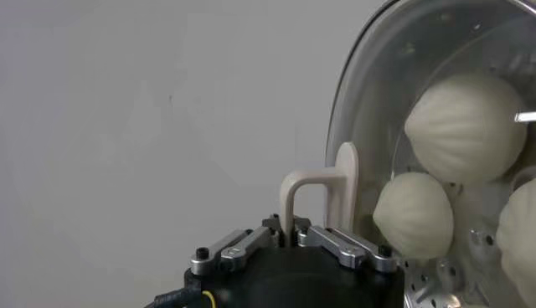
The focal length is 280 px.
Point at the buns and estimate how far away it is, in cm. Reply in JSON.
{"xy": [465, 125], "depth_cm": 16.8}
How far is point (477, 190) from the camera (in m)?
0.202
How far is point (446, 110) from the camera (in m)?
0.175
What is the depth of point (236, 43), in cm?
47.2
